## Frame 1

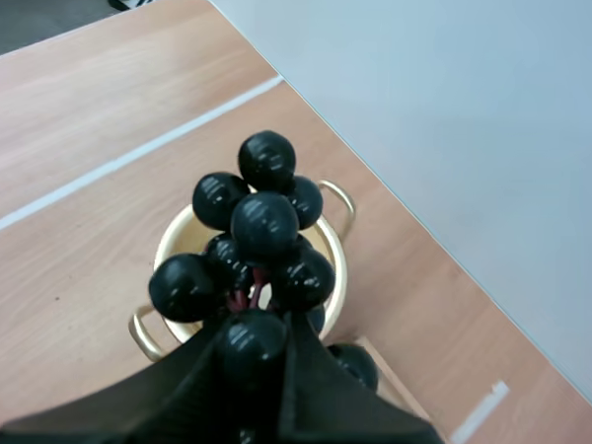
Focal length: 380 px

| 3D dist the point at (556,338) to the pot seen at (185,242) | 36.9 cm |
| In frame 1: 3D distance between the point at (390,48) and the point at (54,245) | 38.2 cm |
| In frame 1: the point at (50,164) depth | 43.2 cm |
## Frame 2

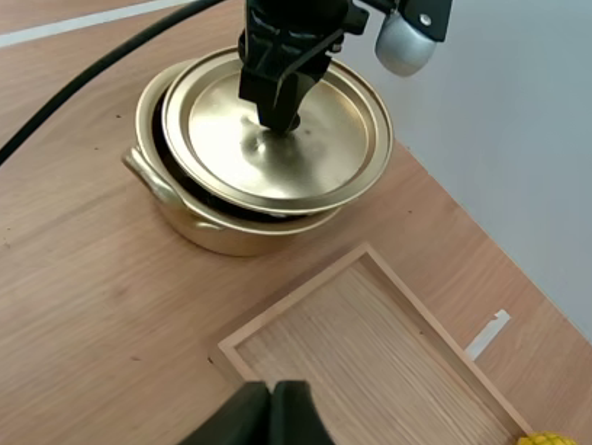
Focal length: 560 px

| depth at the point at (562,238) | 49.9 cm |
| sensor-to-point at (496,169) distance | 51.9 cm |
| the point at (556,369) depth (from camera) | 49.0 cm |
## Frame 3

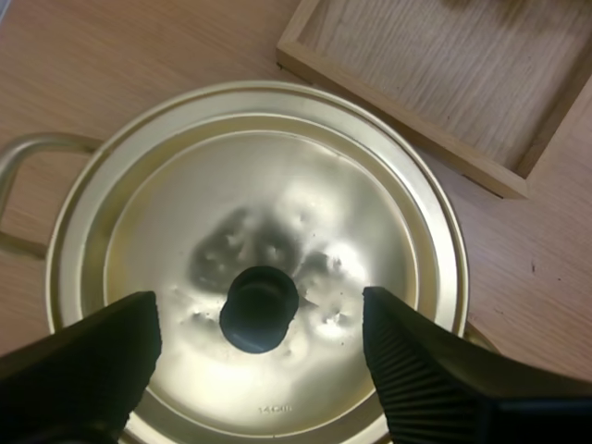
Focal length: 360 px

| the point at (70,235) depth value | 13.8 cm |
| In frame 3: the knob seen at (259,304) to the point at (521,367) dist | 7.8 cm |
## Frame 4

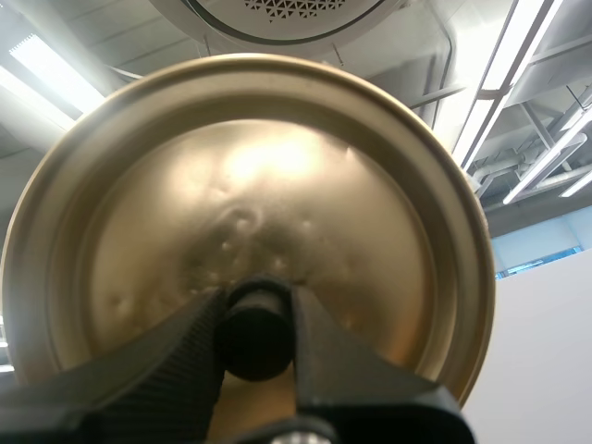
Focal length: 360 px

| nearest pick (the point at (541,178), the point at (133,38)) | The point at (133,38) |
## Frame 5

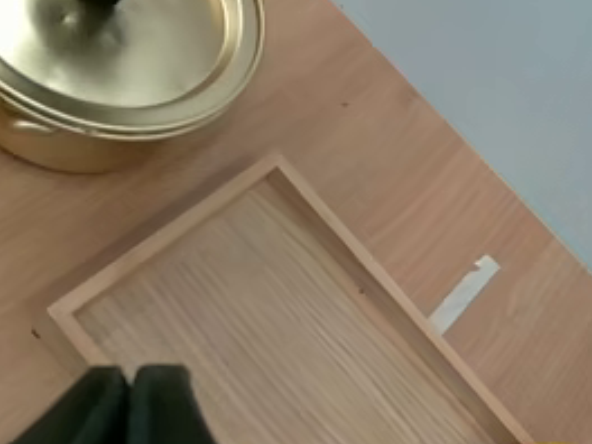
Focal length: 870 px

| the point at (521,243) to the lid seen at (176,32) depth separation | 14.4 cm |
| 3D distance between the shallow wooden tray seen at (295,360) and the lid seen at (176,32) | 17.0 cm |
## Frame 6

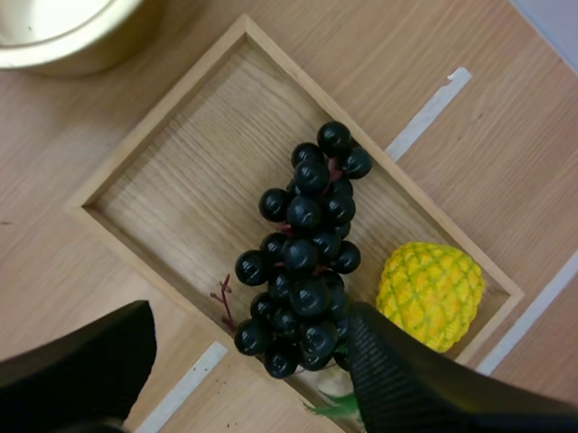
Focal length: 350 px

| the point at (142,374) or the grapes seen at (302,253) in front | The point at (142,374) |
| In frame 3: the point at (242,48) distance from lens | 20.6 cm |
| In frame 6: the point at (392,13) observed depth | 23.9 cm |
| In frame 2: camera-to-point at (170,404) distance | 36.6 cm |
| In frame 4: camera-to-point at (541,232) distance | 399.4 cm |
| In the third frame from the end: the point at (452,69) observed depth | 168.0 cm |
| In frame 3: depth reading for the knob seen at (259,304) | 12.0 cm |
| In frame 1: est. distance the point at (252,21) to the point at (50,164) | 30.6 cm |
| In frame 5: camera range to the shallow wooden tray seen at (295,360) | 43.3 cm |
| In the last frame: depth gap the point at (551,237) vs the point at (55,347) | 18.2 cm |
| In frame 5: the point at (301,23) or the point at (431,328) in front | The point at (431,328) |
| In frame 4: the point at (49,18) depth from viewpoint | 125.3 cm |
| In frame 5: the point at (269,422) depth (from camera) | 41.1 cm |
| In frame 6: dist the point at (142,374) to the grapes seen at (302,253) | 9.9 cm |
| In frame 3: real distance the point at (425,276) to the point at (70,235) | 14.4 cm |
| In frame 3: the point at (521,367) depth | 6.2 cm |
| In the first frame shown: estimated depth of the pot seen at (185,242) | 34.5 cm |
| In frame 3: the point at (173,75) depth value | 20.6 cm |
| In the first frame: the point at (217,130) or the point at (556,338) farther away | The point at (217,130) |
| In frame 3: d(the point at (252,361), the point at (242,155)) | 8.5 cm |
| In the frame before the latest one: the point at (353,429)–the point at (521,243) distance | 19.1 cm |
